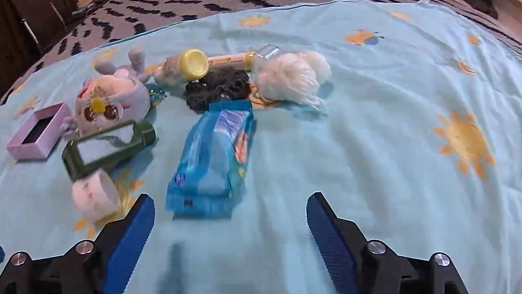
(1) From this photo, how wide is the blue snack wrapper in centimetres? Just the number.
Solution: 4.5
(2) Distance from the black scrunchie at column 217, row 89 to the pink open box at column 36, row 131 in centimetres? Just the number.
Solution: 25.2
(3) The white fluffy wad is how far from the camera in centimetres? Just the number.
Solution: 18.8
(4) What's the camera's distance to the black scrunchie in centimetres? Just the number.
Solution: 23.0
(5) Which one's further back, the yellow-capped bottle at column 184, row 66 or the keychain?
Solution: keychain
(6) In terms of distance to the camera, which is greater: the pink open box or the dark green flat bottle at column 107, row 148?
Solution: pink open box
